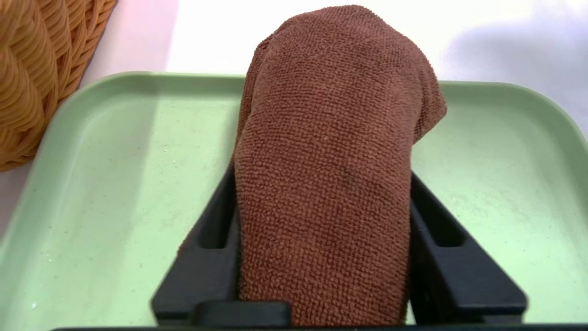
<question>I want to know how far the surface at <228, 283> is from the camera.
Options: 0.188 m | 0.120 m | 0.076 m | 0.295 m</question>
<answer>0.076 m</answer>
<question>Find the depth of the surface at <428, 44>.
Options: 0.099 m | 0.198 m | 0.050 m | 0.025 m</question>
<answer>0.198 m</answer>
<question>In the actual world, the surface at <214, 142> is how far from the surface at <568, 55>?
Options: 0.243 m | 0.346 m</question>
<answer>0.243 m</answer>
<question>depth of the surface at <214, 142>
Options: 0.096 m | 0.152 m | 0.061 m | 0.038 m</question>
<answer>0.152 m</answer>
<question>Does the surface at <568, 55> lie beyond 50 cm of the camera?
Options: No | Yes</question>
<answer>No</answer>
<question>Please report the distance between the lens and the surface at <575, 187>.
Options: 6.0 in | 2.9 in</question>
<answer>6.0 in</answer>
